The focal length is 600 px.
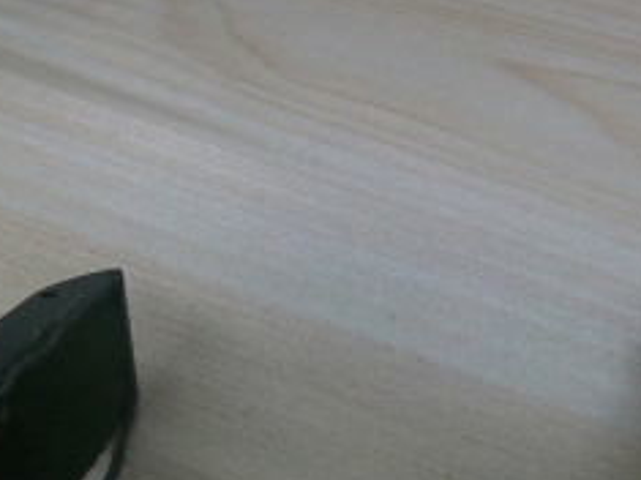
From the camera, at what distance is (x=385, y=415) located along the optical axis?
0.095 meters

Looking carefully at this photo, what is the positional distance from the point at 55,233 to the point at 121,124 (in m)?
0.027

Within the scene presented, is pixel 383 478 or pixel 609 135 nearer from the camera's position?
pixel 383 478

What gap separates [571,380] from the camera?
0.314 feet

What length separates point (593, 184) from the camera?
114mm

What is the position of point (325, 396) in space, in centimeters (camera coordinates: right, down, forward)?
(0.1, 2.6, 9.7)

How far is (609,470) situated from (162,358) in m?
0.075

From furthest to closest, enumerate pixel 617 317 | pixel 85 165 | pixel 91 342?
pixel 85 165 > pixel 617 317 > pixel 91 342

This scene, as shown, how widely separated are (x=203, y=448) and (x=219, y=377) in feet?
0.038

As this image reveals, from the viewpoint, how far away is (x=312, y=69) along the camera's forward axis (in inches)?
5.21

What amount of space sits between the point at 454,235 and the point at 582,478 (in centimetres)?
4.6

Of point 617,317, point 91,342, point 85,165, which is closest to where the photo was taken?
point 91,342

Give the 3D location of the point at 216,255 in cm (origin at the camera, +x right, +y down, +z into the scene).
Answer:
(-1.9, 0.3, 11.2)

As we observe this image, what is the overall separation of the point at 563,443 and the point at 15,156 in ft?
0.385

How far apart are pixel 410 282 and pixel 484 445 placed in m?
0.030

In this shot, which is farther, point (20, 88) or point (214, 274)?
point (20, 88)

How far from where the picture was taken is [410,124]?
0.123 meters

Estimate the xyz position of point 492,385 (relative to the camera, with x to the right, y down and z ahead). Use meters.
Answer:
(0.029, 0.024, 0.096)

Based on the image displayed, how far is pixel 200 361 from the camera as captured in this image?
102 millimetres

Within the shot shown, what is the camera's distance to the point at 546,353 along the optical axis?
0.322 ft

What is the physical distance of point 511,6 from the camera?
13.8 cm

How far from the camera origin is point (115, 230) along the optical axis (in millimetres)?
115
